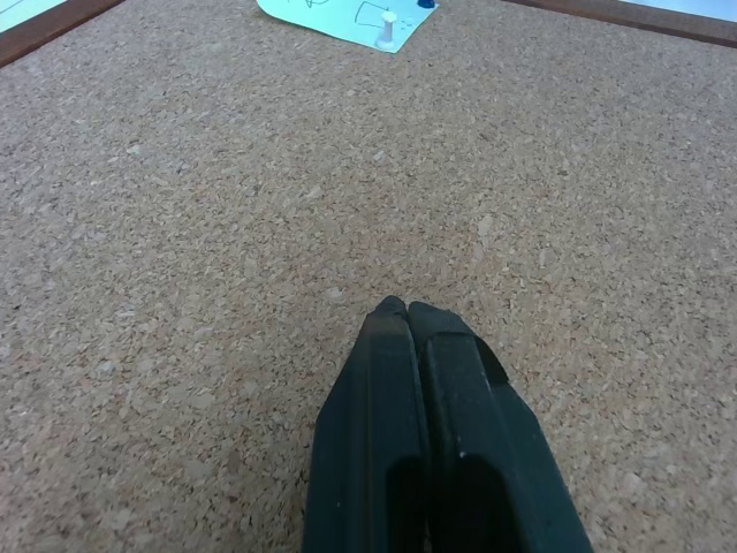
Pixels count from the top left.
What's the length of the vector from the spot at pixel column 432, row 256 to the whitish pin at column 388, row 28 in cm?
11.3 cm

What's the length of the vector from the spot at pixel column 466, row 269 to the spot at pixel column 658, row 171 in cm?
7.8 cm

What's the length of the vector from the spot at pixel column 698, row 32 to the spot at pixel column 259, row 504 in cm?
24.5 cm

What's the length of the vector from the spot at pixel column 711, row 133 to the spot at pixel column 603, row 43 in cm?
6.4 cm

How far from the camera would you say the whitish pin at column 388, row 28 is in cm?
18.2 cm

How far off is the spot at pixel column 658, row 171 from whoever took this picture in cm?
14.4 cm

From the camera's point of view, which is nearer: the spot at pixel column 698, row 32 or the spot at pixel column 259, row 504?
The spot at pixel column 259, row 504

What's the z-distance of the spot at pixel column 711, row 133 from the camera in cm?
15.6 cm

